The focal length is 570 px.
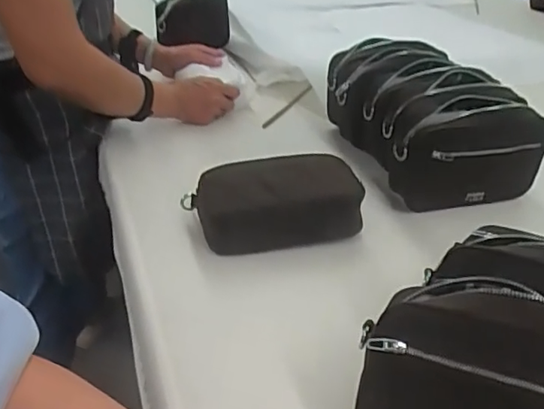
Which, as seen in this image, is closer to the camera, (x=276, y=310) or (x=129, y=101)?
(x=276, y=310)

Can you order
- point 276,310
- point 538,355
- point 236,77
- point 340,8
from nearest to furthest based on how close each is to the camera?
point 538,355 → point 276,310 → point 236,77 → point 340,8

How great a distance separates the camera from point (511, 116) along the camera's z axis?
0.678 metres

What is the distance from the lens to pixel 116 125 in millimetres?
955

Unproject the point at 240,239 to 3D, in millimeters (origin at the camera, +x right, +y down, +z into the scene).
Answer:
(-36, 40, 650)

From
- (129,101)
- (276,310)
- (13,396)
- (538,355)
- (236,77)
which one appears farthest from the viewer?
(236,77)

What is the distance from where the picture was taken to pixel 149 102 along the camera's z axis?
891 mm

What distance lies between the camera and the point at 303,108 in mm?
1039

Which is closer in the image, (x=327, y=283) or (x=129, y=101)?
(x=327, y=283)

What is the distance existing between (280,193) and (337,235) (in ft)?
0.281

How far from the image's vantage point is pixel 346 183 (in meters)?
0.680

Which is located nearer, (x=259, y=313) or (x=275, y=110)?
(x=259, y=313)

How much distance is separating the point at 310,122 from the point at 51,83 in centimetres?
44.3

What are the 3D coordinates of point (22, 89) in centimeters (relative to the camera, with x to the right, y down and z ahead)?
(-36.7, -16.9, 83.7)

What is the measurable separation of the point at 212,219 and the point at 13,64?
40.4cm

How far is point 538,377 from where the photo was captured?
0.362m

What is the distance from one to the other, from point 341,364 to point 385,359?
0.111 metres

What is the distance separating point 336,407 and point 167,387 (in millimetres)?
150

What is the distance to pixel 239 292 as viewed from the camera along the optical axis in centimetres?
61.2

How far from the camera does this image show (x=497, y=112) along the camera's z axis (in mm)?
678

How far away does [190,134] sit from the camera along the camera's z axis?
94.9 cm

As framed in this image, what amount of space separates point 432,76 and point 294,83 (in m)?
0.343

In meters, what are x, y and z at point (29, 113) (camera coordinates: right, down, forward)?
(-0.363, -0.137, 0.851)
